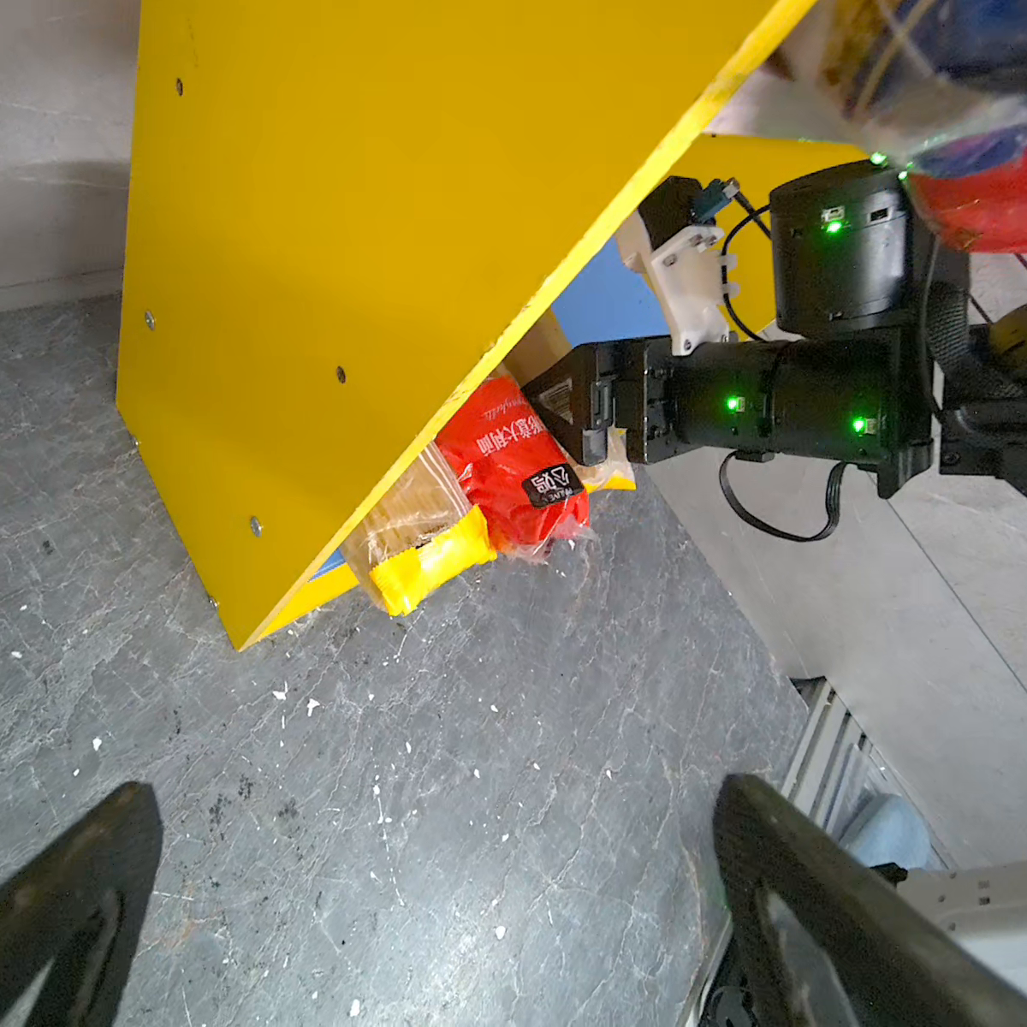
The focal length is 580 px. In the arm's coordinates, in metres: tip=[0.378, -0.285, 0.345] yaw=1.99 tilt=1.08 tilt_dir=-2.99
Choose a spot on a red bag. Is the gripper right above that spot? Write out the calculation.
Red bag: pixel (513, 468)
Spot straight below the gripper: (190, 858)
Offset right in the image: about 0.125 m
Offset up in the image: about 0.185 m
Image right, in the arm's axes = (cos(yaw), sin(yaw)) = (cos(1.99), sin(1.99)) = (-0.407, 0.913)
Image up, in the arm's axes = (-sin(yaw), cos(yaw)) = (-0.913, -0.407)
Move = offset right * image right + offset up * image up = 0.125 * (-0.407, 0.913) + 0.185 * (-0.913, -0.407) = (-0.220, 0.039) m
New position = tip + move = (0.378, -0.285) + (-0.220, 0.039) = (0.158, -0.246) m
Length of the move = sqrt((-0.220)^2 + 0.039^2) = 0.223 m
Lined up (within 0.02 m)? 0.223 >= 0.02, so no
